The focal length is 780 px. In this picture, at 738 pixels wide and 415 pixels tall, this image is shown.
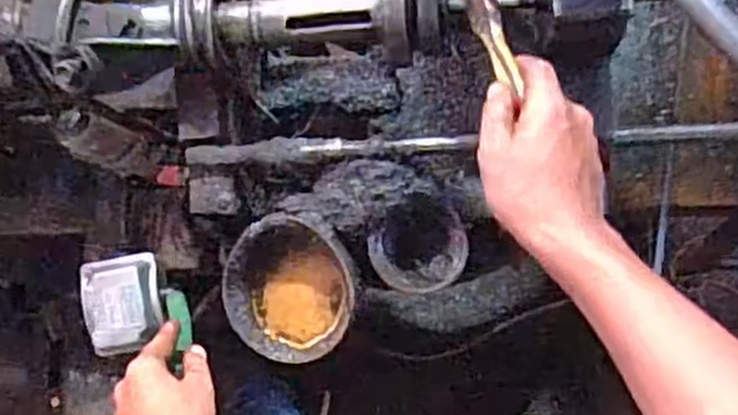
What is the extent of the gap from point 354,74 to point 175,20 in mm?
211

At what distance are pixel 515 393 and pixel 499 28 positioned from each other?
0.884 m

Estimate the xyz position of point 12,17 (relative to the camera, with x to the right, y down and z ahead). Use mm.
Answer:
(-280, -149, 613)

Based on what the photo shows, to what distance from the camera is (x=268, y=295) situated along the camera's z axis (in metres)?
0.707

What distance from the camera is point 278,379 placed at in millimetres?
1283

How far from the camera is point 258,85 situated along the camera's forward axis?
77.7 centimetres

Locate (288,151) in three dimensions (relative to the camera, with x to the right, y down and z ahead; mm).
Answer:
(-69, -48, 664)

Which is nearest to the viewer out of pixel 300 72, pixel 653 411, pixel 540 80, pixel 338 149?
pixel 653 411

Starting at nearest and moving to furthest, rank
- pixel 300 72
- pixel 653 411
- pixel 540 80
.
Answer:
pixel 653 411, pixel 540 80, pixel 300 72

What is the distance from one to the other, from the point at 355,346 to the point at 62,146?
68.8 cm

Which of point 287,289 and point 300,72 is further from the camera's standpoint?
point 300,72

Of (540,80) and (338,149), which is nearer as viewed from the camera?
(540,80)

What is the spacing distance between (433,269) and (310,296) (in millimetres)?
115

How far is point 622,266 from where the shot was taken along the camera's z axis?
415 mm

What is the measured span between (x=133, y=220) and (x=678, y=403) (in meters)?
0.549

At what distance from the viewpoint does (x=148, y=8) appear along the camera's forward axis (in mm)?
622

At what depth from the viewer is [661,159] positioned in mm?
676

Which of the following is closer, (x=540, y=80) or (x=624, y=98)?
(x=540, y=80)

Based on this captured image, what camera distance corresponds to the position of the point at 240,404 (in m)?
1.261

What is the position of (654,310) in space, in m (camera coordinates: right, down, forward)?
(0.144, 0.052, 0.394)

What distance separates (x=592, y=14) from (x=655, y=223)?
0.233 m

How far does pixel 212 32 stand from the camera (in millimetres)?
616

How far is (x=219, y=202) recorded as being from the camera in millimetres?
680
